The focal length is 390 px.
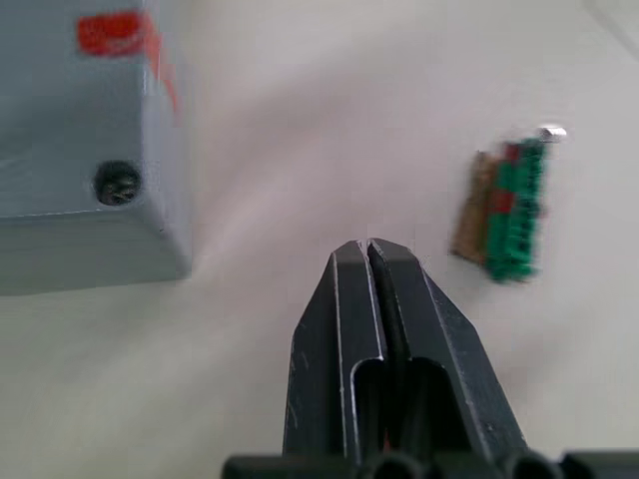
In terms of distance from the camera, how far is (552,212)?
13.6 centimetres

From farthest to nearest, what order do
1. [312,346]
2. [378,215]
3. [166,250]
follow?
1. [378,215]
2. [166,250]
3. [312,346]

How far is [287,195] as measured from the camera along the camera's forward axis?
4.76 inches

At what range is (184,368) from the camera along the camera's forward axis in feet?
0.325

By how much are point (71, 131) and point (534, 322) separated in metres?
0.133

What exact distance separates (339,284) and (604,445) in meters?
0.099

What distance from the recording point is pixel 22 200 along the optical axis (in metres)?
0.070

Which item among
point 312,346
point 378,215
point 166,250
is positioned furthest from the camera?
point 378,215

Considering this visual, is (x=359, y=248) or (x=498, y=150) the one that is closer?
(x=359, y=248)

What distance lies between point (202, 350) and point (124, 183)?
49 millimetres

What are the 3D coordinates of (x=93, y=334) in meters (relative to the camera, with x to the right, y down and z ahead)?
(-0.058, 0.025, 0.099)

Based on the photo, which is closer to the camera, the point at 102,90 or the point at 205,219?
the point at 102,90

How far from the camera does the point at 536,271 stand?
0.128m

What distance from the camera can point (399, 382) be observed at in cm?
6.2

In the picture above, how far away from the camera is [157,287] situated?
107mm

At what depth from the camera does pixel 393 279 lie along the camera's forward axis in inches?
2.89

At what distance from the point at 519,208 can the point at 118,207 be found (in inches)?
4.33

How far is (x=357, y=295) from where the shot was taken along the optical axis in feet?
0.235

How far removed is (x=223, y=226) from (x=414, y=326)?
0.226 feet

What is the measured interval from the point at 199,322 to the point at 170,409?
2.2 cm

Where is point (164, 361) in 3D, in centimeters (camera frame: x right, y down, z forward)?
(-4.0, 3.2, 9.9)

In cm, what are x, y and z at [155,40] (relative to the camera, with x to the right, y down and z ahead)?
(-3.9, -4.7, 9.3)
